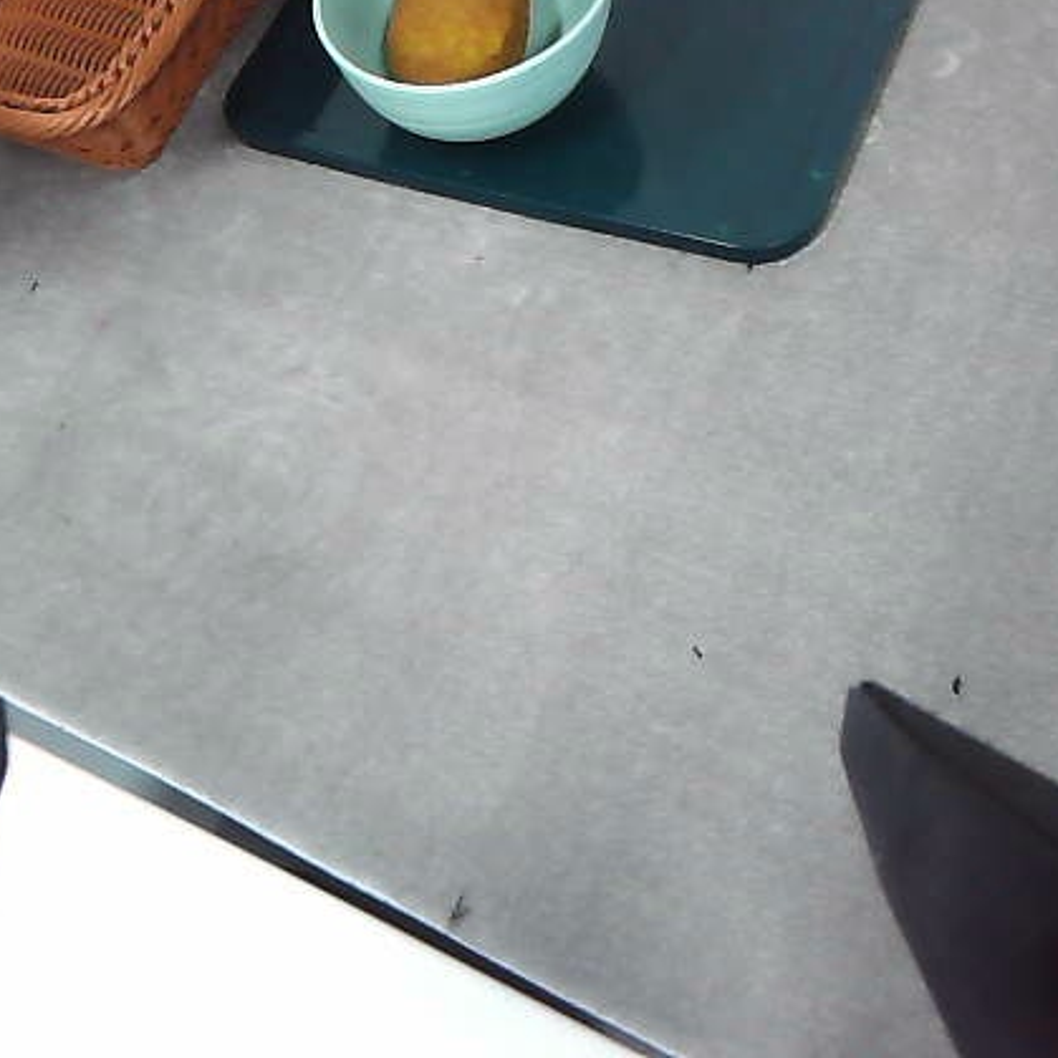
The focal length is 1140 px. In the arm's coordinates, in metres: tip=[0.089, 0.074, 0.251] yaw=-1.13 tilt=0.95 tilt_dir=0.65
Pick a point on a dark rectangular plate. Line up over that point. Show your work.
Dark rectangular plate: pixel (710, 130)
Going straight down, the gripper lands at: (655, 984)
Offset right in the image ≈ 0.054 m
Offset up in the image ≈ 0.305 m
Image right, in the arm's axes = (cos(yaw), sin(yaw)) = (cos(-1.13), sin(-1.13)) = (0.427, -0.904)
Image up, in the arm's axes = (-sin(yaw), cos(yaw)) = (0.904, 0.427)
Move = offset right × image right + offset up × image up = 0.054 × (0.427, -0.904) + 0.305 × (0.904, 0.427) = (0.299, 0.081) m
New position = tip + move = (0.089, 0.074) + (0.299, 0.081) = (0.388, 0.155) m
Distance to move = √(0.299² + 0.081²) = 0.310 m
Lined up before moving (within 0.02 m)? 0.310 ≥ 0.02, so no
